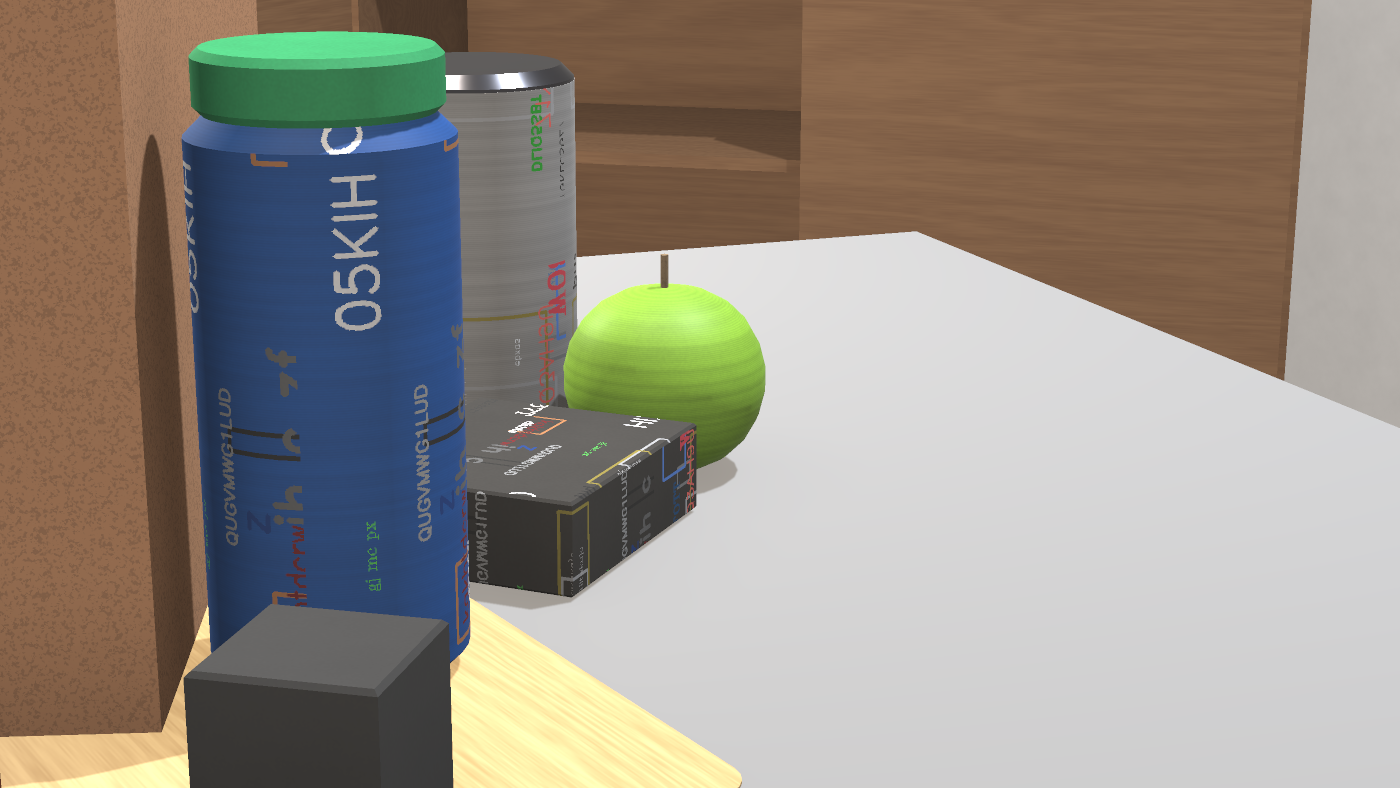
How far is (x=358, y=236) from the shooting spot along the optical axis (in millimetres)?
498

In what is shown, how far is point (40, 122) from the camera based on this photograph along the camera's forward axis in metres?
0.477

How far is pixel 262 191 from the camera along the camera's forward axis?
494 millimetres

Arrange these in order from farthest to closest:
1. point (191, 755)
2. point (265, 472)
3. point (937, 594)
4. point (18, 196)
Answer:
point (937, 594) > point (265, 472) > point (18, 196) > point (191, 755)

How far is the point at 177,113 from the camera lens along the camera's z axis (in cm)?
55.5

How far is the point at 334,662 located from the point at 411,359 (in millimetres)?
88

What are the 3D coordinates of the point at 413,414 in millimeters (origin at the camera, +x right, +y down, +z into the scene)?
(-65, 5, 515)

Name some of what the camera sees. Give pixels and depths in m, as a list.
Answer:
- box (569,491): 0.601 m

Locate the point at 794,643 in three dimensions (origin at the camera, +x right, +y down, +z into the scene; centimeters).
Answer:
(2.4, 6.2, 57.0)

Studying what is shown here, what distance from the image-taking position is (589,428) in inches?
25.91

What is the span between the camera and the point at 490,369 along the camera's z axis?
703 millimetres

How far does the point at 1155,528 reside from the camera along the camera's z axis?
0.658 m

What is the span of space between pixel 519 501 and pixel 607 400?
90mm

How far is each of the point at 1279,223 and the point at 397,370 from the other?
4.408ft

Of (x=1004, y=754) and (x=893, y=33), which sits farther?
(x=893, y=33)

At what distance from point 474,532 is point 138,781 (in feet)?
0.454

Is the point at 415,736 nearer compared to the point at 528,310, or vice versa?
the point at 415,736

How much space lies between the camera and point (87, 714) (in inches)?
20.16
